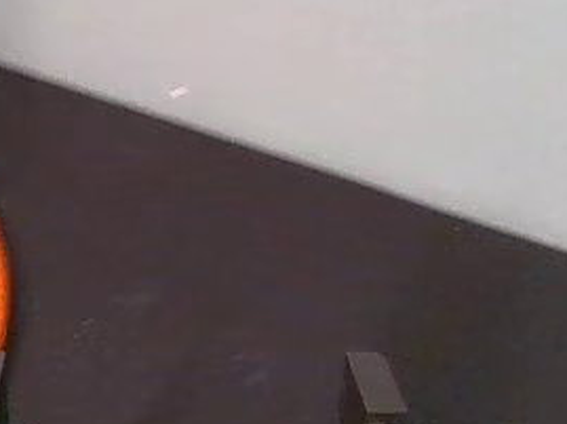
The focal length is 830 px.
Question: How far from the camera would you say the point at (x=106, y=152) is?
A. 9.4 inches B. 18.3 inches
Answer: B

Question: What's the z-distance of the point at (x=534, y=218) from the camera?
A. 37.8 inches B. 17.5 inches
Answer: B

Question: Could you tell me how far apart the point at (x=106, y=152) and the point at (x=513, y=159) really are?
A. 8.5 inches B. 4.1 inches C. 1.0 inches D. 2.0 inches
Answer: A

Question: Which object lies further away from the lens, the point at (x=334, y=163) or the point at (x=285, y=273)?
A. the point at (x=334, y=163) B. the point at (x=285, y=273)
Answer: A

